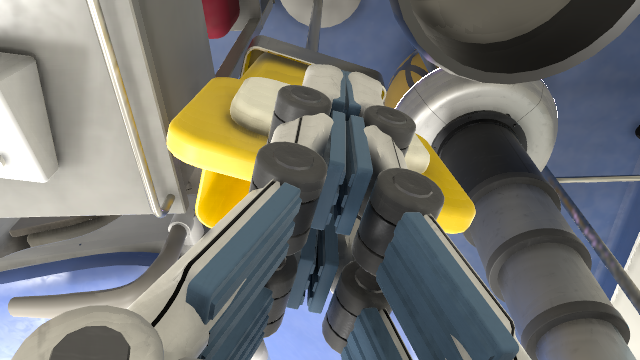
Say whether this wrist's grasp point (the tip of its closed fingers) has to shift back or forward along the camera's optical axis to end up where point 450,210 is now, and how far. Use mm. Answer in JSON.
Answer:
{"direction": "forward", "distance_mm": 68}

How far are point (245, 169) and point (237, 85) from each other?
116 millimetres

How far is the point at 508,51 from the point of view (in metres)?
0.60

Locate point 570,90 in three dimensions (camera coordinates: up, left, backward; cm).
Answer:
(25.1, -70.2, -129.2)

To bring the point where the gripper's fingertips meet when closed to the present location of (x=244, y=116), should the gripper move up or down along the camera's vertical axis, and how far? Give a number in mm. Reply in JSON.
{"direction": "up", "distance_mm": 23}

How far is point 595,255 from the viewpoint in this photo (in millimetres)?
1620

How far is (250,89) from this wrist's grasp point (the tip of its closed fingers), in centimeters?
12.1

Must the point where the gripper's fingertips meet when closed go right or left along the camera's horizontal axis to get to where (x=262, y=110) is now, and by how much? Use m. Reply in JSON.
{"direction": "left", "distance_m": 0.030}

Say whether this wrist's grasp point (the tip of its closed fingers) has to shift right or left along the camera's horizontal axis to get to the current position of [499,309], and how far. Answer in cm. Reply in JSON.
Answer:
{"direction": "right", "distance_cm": 2.6}

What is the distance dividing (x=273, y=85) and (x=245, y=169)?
92 millimetres

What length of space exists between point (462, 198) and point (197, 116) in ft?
0.45

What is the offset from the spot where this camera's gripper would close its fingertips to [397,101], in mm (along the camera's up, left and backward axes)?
(175, -178, -922)

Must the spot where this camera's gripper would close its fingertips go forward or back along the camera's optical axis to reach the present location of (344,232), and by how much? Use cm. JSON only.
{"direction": "back", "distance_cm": 4.0}

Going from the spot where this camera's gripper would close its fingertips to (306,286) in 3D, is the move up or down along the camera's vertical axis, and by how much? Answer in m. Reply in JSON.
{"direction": "down", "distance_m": 0.035}

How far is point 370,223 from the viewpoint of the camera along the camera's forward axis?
0.321 ft

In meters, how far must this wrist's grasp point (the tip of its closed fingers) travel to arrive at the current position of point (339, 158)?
0.05

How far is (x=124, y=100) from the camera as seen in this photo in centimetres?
33.6

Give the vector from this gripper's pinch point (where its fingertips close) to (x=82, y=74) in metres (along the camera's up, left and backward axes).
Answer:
(0.076, 0.191, -0.217)

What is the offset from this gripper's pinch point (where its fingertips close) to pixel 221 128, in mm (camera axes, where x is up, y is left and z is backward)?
(17, 49, -71)

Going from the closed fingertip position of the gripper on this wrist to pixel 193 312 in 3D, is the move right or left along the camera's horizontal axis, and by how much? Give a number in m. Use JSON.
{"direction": "left", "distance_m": 0.020}
